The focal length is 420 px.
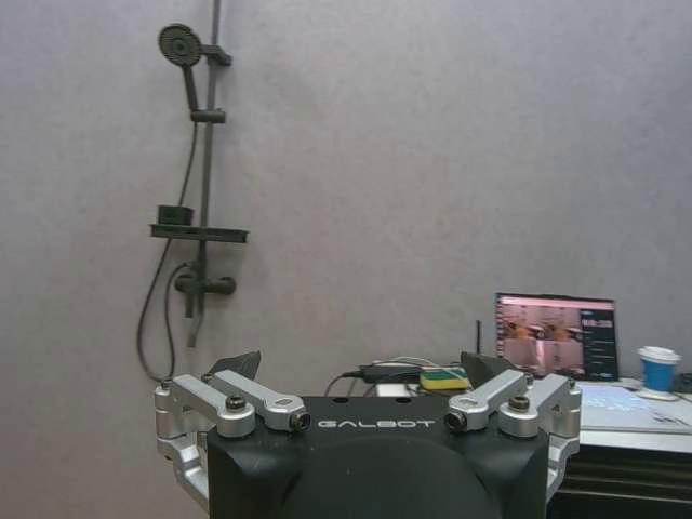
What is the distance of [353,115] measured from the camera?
4.367ft

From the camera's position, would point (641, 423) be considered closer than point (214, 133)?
Yes

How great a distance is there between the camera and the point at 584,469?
35.41 inches

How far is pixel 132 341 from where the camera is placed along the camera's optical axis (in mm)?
1387

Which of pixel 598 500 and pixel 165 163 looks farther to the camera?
pixel 165 163

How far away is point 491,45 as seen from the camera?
130.7 cm

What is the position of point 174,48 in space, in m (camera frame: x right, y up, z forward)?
(-0.456, 0.587, 1.146)

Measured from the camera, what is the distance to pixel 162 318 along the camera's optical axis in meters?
1.380

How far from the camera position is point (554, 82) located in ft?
4.287

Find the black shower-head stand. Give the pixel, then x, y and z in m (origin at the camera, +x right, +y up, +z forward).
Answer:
(205, 184), at (-0.416, 0.242, 1.298)

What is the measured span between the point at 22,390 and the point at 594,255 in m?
1.927

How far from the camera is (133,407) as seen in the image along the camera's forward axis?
1.400 meters

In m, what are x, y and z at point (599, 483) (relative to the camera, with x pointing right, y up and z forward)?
(0.545, -0.467, 0.887)

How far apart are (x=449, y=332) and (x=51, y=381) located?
1328 millimetres

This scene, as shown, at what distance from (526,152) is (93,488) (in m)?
1.801

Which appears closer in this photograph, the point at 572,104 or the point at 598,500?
the point at 598,500

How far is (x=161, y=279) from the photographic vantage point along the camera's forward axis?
1.367 m

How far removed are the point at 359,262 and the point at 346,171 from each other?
29.1 centimetres
